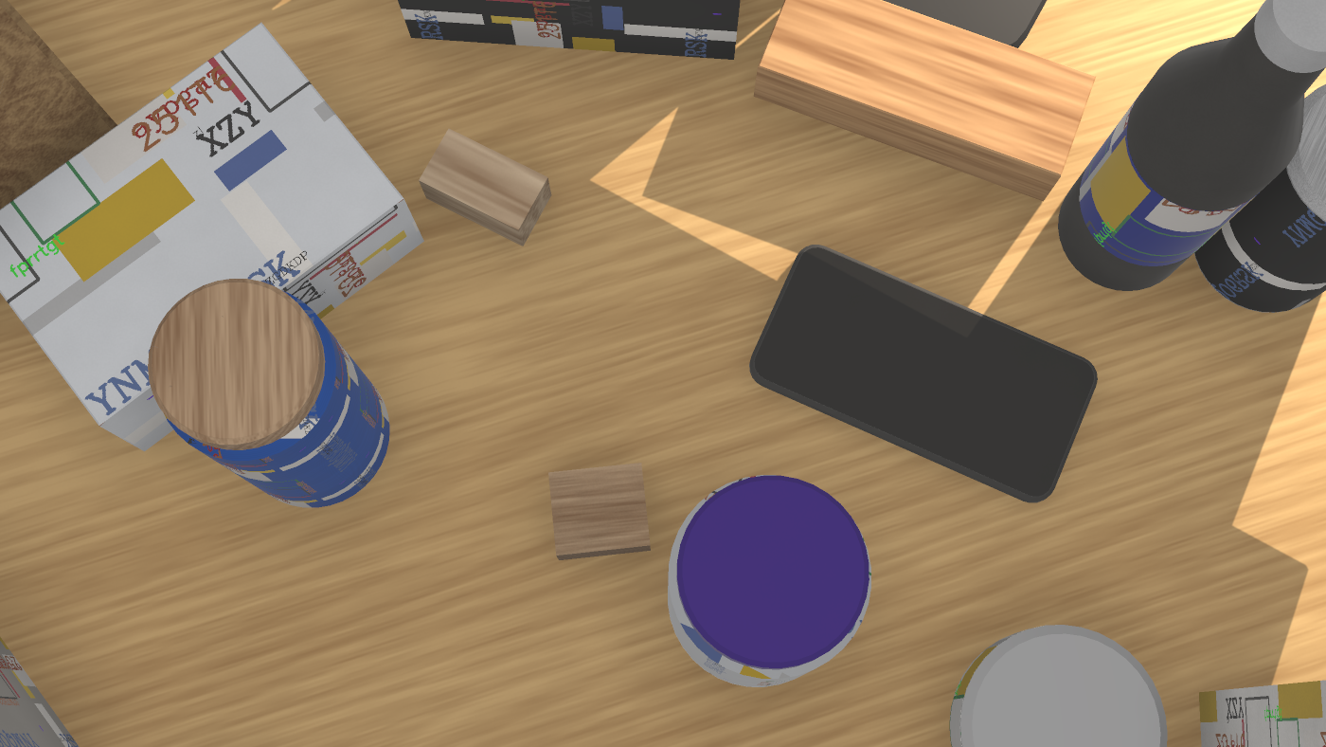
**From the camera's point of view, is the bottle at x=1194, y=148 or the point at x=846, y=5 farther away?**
the point at x=846, y=5

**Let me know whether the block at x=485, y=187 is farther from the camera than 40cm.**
yep

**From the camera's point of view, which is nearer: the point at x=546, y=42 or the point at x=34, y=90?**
the point at x=34, y=90

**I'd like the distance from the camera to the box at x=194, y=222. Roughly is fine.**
69cm

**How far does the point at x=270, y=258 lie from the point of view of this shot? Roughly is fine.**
69cm

